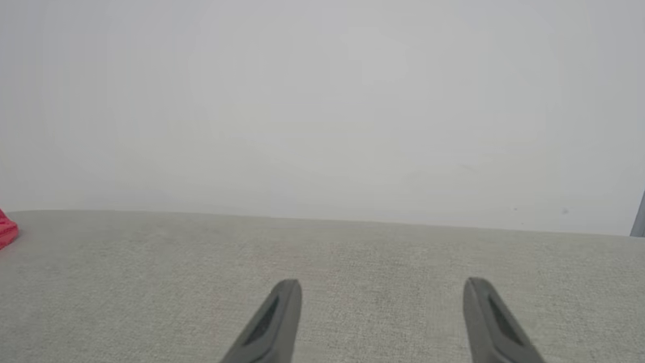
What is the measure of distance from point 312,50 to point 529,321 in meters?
0.440

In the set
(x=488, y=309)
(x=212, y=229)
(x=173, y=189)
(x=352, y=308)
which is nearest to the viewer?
(x=488, y=309)

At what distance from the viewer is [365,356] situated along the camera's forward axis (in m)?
0.267

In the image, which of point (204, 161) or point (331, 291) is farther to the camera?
point (204, 161)

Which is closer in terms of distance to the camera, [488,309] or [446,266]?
[488,309]

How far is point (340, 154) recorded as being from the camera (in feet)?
2.041

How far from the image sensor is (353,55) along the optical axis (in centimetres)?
56.1

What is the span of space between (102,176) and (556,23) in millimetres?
745

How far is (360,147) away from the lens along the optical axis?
0.610 m

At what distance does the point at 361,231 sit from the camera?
1.435 feet

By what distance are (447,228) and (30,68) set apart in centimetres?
69.2

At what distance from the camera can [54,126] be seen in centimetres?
73.9

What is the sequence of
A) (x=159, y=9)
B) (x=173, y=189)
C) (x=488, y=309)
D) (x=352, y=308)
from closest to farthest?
(x=488, y=309) → (x=352, y=308) → (x=159, y=9) → (x=173, y=189)

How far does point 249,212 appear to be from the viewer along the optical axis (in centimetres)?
70.6

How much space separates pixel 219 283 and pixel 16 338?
15.6cm

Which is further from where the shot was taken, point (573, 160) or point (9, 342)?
point (573, 160)

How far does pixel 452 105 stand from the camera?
0.552 m

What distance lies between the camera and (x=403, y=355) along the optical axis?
0.264 m

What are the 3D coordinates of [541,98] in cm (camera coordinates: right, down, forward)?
(29.2, -11.2, 51.7)

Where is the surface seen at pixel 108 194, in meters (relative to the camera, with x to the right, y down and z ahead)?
(-0.378, 0.025, 0.768)

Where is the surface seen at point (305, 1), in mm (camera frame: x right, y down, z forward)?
(-19, -232, 551)

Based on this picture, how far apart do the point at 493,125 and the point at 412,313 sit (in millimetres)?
349

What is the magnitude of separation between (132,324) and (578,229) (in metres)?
0.589
